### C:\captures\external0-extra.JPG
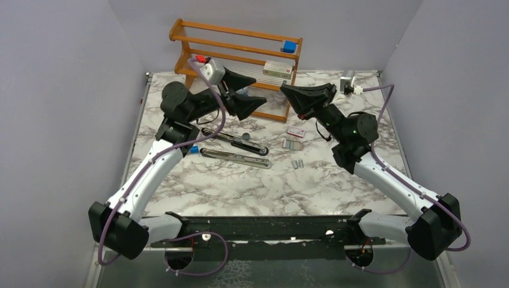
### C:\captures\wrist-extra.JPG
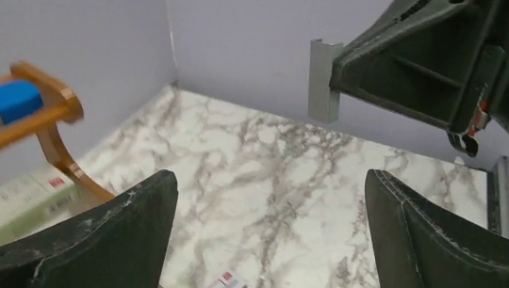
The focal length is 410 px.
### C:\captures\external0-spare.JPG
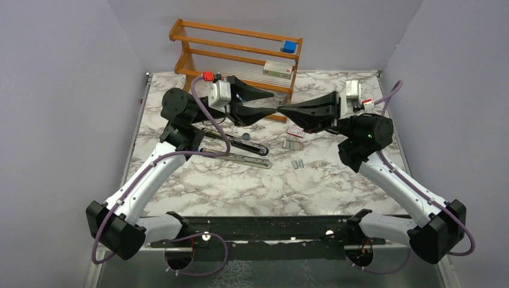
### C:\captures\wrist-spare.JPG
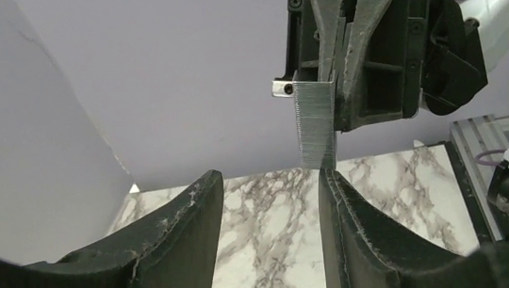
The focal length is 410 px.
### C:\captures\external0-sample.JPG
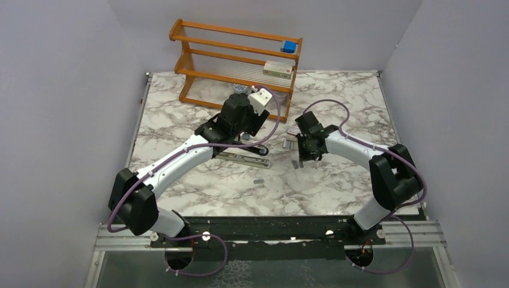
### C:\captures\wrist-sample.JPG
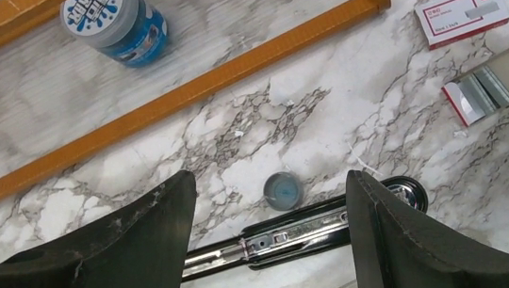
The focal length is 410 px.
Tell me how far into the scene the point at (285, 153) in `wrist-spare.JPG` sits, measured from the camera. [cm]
Approx. 90.8 cm
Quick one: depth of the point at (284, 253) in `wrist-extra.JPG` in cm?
Approx. 62.3 cm
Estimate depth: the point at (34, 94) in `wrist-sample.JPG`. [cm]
Approx. 46.4 cm
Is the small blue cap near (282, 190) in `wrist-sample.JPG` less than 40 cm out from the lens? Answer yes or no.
Yes
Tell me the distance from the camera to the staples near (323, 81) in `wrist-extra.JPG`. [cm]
Approx. 17.7 cm
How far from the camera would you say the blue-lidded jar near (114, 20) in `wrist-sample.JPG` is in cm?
Approx. 33.8 cm
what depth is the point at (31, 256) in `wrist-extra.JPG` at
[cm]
Approx. 7.6 cm
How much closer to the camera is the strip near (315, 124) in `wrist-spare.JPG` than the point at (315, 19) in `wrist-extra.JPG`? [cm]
63.9 cm
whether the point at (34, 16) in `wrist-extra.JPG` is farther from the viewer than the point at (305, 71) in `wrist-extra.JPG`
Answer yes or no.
No
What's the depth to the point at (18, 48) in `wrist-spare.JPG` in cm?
Approx. 77.4 cm
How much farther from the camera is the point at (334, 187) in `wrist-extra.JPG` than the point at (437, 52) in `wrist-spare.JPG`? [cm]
45.1 cm
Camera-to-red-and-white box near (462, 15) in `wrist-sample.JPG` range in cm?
Approx. 32.4 cm
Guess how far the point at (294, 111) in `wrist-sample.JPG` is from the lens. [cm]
Approx. 36.7 cm
